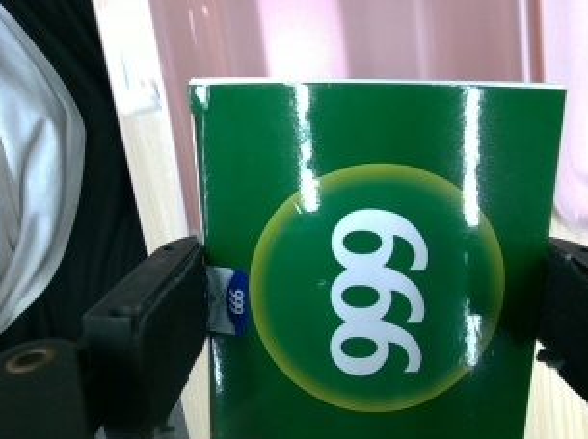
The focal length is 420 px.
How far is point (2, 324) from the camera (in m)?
0.339
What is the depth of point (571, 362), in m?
0.080
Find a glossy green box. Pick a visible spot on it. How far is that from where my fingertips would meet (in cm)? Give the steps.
Where the fingertips would meet: pixel (364, 253), depth ≈ 11.2 cm
Glossy green box: pixel (378, 180), depth ≈ 8.2 cm
Forward = object depth − fingertip depth = 8.2 − 11.2 = -3.0 cm
Right of the fingertips ≈ 0.1 cm
Down from the fingertips ≈ -1.6 cm
Straight-line distance = √(forward² + right² + down²) = √((-3.0)² + 0.1² + (-1.6)²) = 3.4 cm
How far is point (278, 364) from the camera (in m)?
0.091
